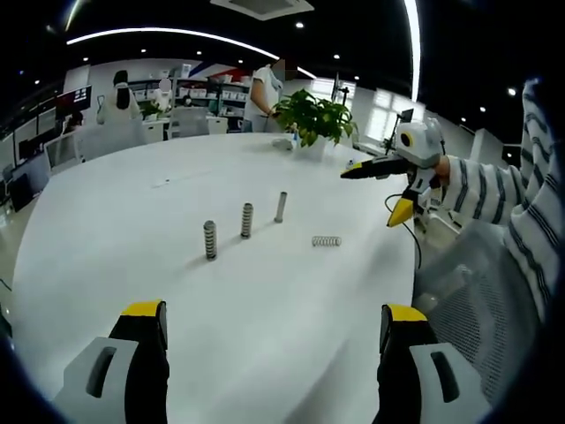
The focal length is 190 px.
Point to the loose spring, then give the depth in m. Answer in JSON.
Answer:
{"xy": [325, 241], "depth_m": 0.317}

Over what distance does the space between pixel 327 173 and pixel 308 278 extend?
0.548 metres

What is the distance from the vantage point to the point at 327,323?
0.616 ft

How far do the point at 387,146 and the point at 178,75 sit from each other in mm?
5698

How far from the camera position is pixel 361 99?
4.274 metres

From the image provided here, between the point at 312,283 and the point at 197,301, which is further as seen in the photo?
the point at 312,283

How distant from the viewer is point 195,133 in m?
2.187

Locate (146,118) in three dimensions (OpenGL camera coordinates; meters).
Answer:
(-2.433, 1.885, -2.448)

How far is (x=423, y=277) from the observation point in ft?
0.866

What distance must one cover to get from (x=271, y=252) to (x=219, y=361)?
0.572 ft

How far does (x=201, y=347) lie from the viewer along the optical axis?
0.140 metres

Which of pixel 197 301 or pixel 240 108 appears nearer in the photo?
pixel 197 301

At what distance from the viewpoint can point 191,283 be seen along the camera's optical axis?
20.3cm

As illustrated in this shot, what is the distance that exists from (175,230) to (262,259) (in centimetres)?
15.3

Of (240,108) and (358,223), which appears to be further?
(240,108)

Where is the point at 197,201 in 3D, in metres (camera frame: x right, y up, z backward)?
(-0.169, 0.039, -0.363)

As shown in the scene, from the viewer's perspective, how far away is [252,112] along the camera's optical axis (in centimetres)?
142.1

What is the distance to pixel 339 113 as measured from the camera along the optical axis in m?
0.688
